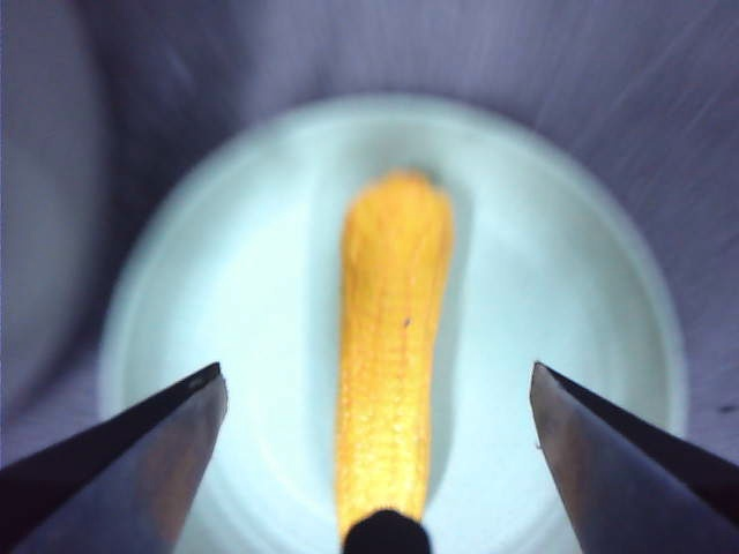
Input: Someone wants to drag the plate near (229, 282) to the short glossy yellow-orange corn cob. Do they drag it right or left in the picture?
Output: right
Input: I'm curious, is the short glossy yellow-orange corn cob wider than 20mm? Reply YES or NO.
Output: YES
